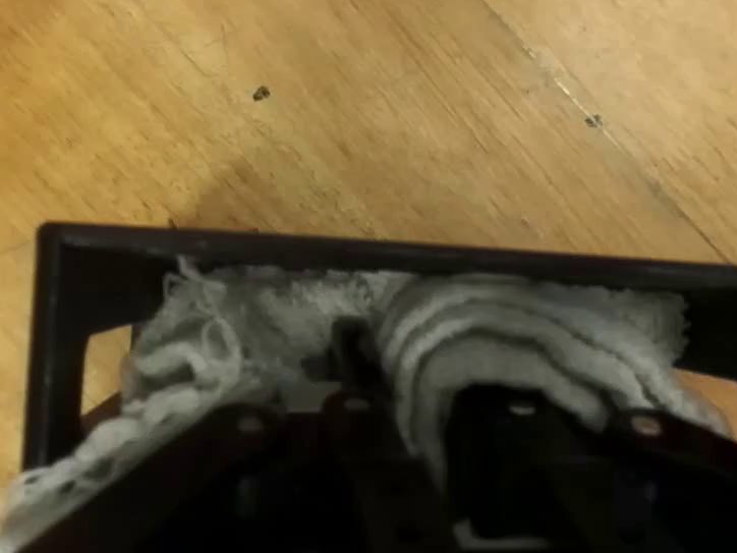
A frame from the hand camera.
Range to the spot at <327, 80> in metres? Number only. -> 0.259
Range to the spot at <652, 254> in metres? Number only. -> 0.271
Range to the spot at <670, 192> in metres? Number only. -> 0.272
